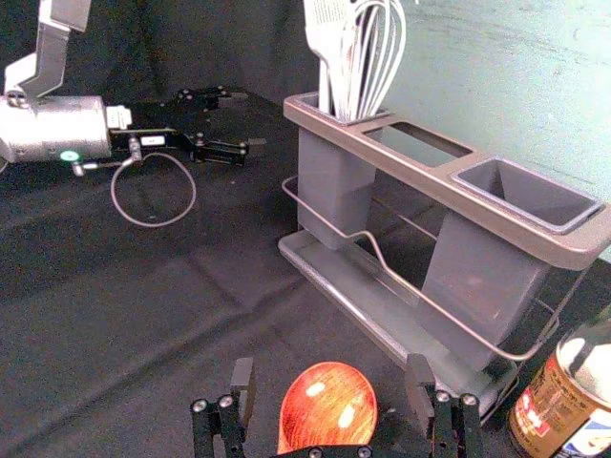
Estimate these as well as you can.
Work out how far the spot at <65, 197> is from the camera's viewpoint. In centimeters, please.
47.5

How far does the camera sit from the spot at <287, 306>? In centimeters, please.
34.9

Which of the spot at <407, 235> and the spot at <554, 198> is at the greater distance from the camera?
spot at <407, 235>

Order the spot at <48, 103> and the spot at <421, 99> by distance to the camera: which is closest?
spot at <48, 103>

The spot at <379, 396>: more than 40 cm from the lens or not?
no

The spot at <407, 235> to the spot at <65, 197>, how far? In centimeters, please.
42.9

